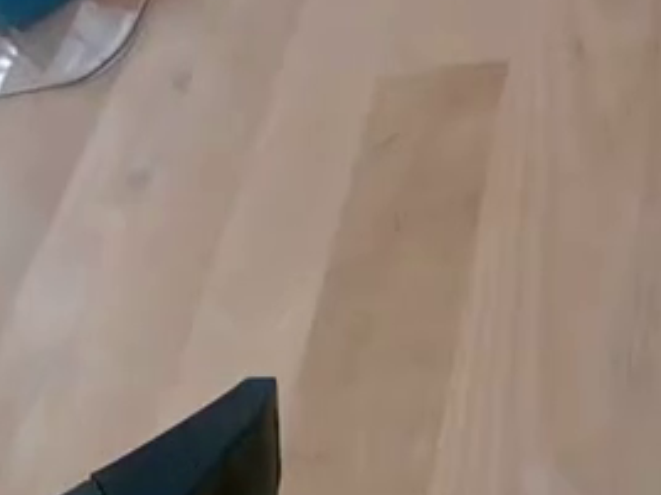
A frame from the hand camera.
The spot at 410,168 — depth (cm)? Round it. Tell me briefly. The estimated depth of the spot at 410,168 from the camera is 26 cm.
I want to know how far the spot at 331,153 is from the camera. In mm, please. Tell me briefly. Relative to the camera, the spot at 331,153 sits at a depth of 279 mm.
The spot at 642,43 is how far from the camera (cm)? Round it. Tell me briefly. Relative to the camera, the spot at 642,43 sits at a depth of 24 cm.
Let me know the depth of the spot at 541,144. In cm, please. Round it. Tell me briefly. From where the picture was taken, the spot at 541,144 is about 24 cm away.
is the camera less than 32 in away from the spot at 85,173 yep
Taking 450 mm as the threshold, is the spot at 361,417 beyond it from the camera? nope
